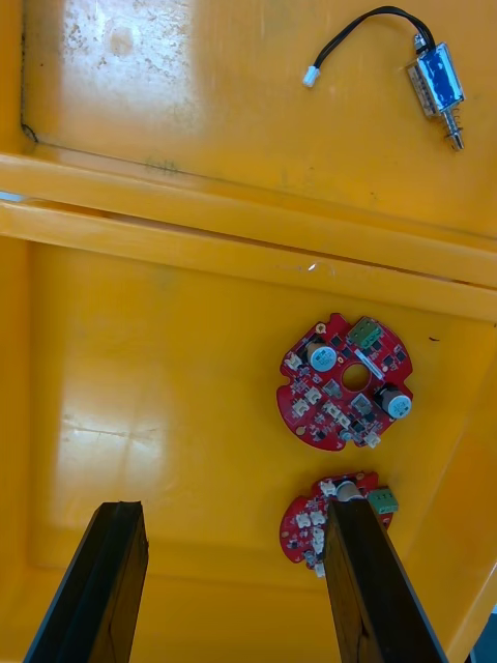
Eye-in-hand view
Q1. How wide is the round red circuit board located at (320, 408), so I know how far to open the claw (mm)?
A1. 89

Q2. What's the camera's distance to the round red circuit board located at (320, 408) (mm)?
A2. 261

